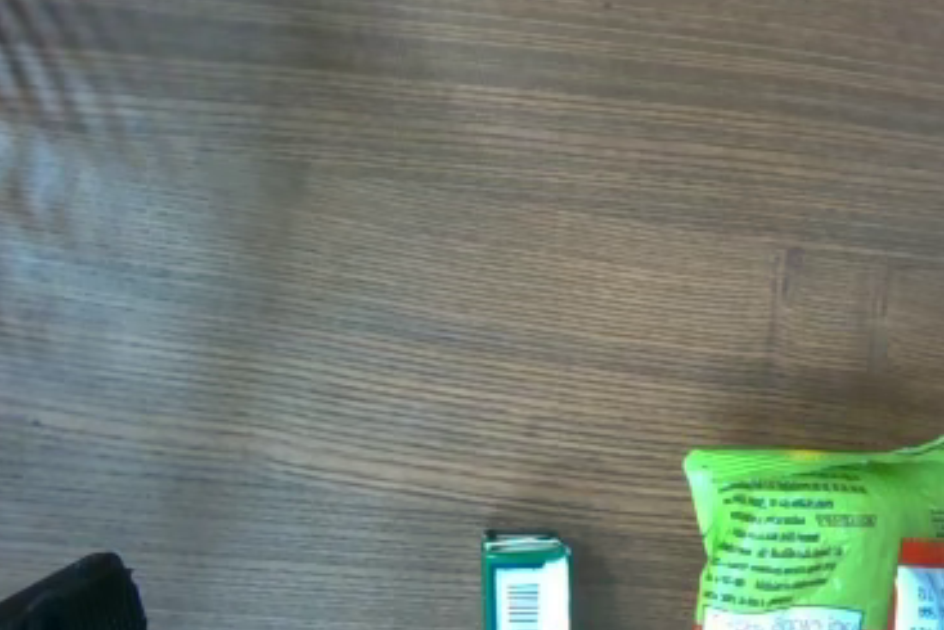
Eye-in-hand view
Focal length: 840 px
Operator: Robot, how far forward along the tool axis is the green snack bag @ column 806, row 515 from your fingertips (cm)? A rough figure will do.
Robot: The green snack bag @ column 806, row 515: 12 cm.
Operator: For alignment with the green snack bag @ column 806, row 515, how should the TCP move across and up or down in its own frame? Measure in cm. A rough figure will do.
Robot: The sideways and vertical offset from the gripper's axis to the green snack bag @ column 806, row 515 is 7 cm to the right and 9 cm down.
